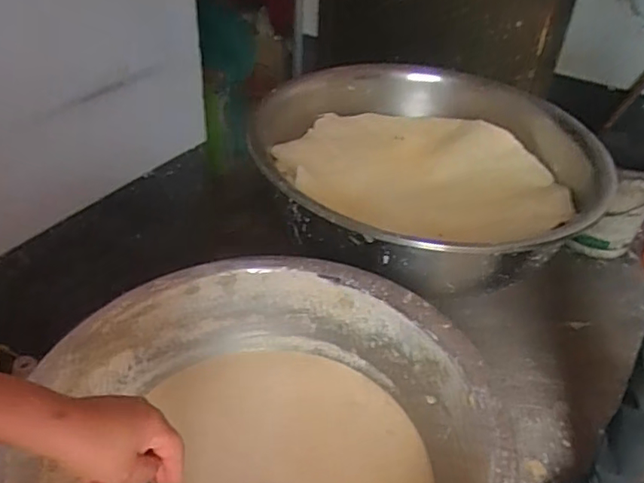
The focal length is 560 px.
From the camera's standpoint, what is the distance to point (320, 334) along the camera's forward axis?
85.5 cm

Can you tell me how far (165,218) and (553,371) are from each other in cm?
112.1

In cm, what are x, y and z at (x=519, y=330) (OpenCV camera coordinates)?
(57.6, 25.9, 160.8)

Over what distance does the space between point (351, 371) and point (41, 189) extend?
2.477ft

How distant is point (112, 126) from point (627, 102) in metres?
1.546

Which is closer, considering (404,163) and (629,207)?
(404,163)

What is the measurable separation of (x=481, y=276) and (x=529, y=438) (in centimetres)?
66.3

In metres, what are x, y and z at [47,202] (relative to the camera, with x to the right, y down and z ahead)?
(-0.567, -0.080, 1.175)

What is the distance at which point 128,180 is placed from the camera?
4.179ft

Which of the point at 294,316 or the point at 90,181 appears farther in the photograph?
the point at 90,181

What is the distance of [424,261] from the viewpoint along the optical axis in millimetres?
847

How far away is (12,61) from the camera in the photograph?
1101 mm

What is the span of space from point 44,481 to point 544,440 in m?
1.153

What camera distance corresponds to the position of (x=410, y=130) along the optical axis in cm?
119.6

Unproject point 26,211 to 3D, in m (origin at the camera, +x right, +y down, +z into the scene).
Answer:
(-0.598, -0.061, 1.154)

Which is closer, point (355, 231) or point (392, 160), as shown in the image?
point (355, 231)

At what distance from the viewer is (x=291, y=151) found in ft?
3.608

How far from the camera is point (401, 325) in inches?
30.28

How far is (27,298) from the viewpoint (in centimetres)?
114.3

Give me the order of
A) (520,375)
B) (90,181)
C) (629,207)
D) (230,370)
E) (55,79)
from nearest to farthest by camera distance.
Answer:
(230,370) → (55,79) → (90,181) → (520,375) → (629,207)

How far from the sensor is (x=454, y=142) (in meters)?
1.186

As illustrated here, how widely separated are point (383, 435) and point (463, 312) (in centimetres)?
95.7

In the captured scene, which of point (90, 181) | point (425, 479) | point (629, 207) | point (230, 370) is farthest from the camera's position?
point (629, 207)
